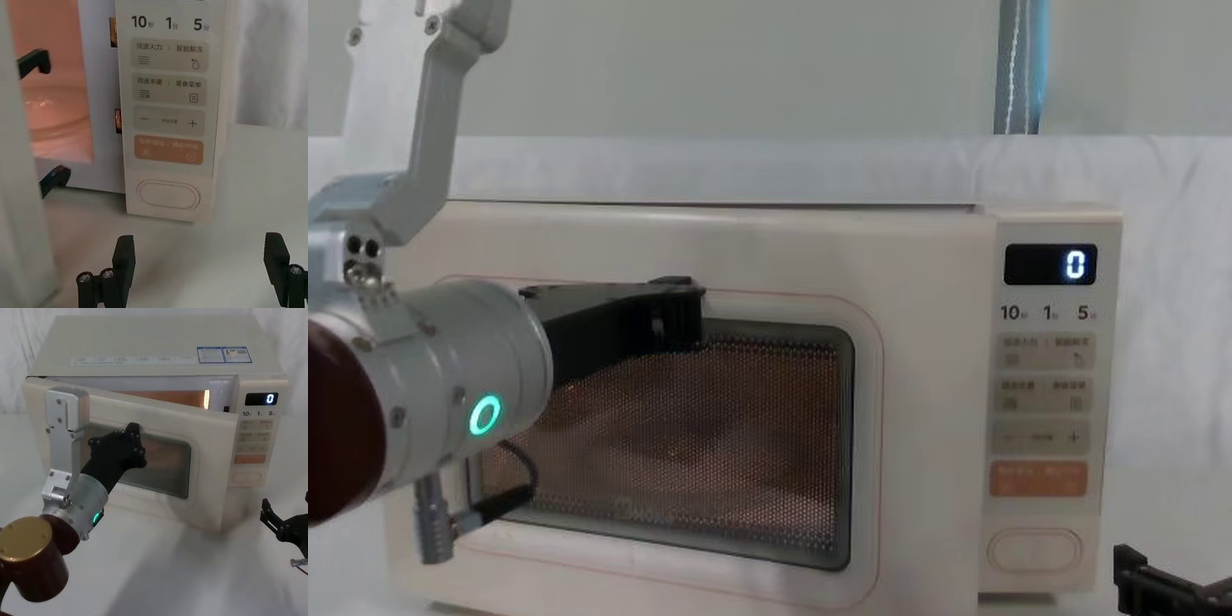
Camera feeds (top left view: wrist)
Looking at this photo, what's the depth of the orange key @ (169, 149), in mm? Just the number.
=> 276
How long do you think the wide cream button @ (166, 193) is, in mm? Just the number.
=> 58
Length of the orange key @ (169, 149) (longest side), in mm? Just the number.
=> 58
